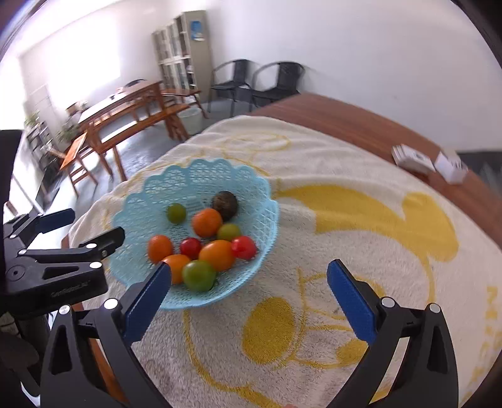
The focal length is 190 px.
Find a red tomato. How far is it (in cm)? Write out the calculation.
Location: (244, 248)
Opposite edges: (238, 236), (249, 259)
Apparent span = √((249 - 238)² + (259 - 236)²) = 25 px
Physical span ≈ 2.7 cm
Distance from the camera = focal length · physical span / apparent span = 190 · 2.7 / 25 = 20.5 cm
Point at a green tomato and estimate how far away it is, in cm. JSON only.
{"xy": [199, 275], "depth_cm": 17.2}
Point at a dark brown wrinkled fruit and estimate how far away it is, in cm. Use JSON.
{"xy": [223, 203], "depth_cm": 24.9}
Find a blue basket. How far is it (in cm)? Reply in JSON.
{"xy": [192, 186], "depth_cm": 28.8}
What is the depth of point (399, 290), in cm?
17.0
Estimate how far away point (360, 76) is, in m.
1.297
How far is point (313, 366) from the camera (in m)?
0.134
